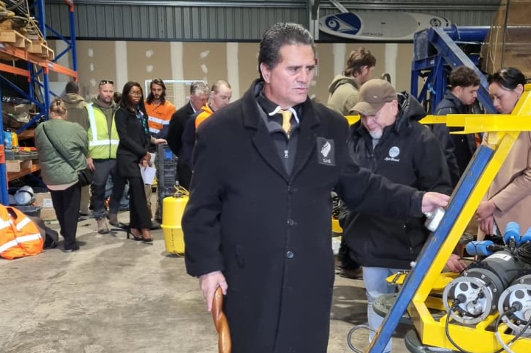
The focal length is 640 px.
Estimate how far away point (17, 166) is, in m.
7.496
